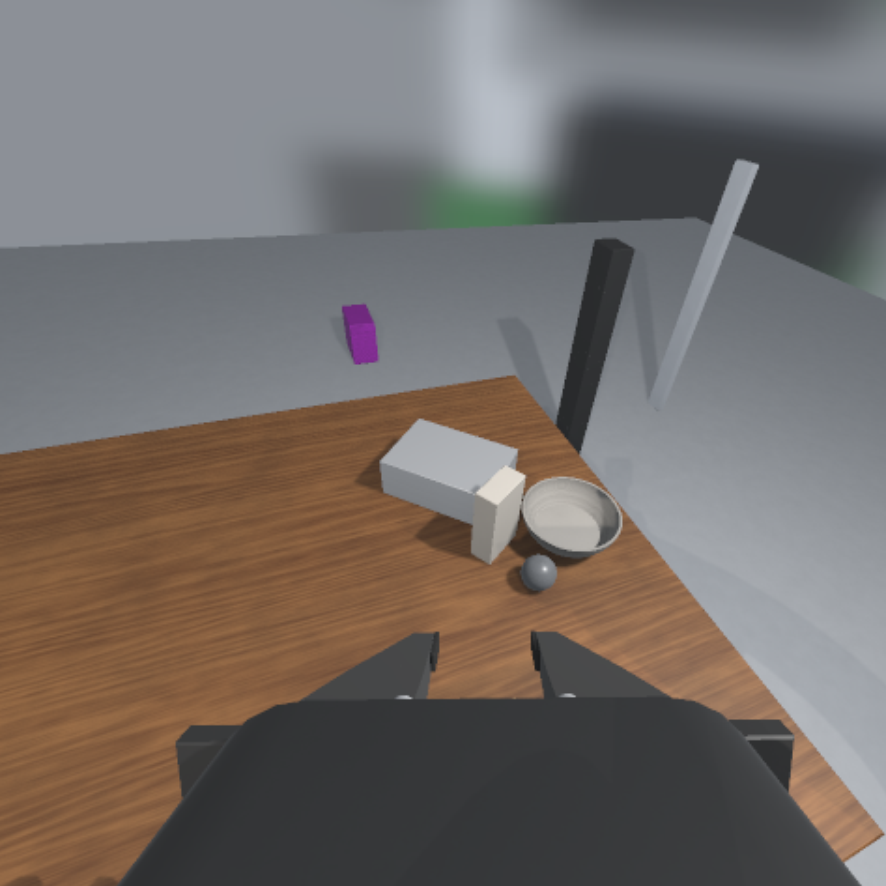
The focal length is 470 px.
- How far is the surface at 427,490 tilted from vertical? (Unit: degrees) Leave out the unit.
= 0
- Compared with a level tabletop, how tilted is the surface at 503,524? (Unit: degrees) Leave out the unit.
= 90
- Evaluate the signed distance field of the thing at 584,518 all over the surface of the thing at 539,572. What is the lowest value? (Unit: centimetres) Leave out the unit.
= 1.1
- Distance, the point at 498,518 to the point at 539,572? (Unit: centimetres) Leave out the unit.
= 7.3
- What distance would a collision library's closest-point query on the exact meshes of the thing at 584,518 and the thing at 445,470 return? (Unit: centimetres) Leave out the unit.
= 3.3
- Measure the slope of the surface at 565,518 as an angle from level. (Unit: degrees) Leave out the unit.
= 0
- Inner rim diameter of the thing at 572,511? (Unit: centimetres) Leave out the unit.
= 11.5
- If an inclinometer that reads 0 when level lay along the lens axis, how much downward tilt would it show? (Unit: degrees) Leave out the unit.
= 39
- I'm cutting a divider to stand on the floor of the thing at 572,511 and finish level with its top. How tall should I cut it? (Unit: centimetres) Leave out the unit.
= 3.2
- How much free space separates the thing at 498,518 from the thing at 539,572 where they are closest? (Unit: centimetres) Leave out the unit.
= 3.6
